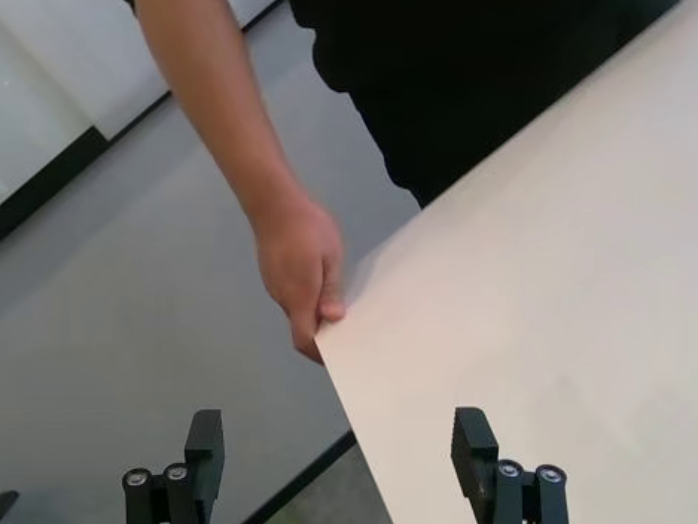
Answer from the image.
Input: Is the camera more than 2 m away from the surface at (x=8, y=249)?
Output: No.
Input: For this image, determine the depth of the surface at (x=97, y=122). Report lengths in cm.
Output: Approx. 118.7 cm.
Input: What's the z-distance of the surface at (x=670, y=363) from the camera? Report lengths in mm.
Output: Approx. 248 mm.
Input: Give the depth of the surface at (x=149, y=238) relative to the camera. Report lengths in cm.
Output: Approx. 129.3 cm.
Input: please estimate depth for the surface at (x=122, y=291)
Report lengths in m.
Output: Approx. 1.300 m.
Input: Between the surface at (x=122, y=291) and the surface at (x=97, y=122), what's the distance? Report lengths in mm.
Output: Approx. 375 mm.
